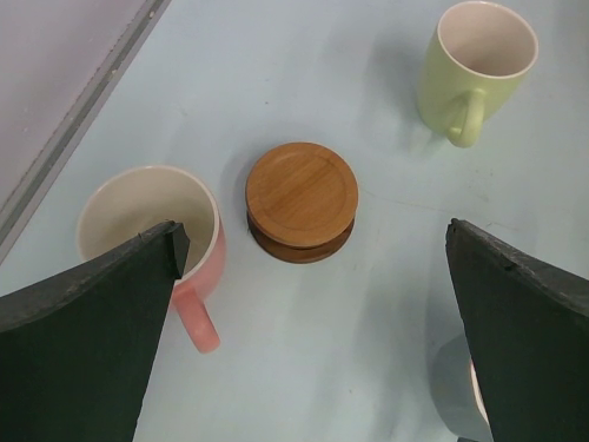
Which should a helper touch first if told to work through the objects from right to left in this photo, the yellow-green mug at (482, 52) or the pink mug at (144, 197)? the yellow-green mug
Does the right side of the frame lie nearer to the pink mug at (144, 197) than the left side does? no
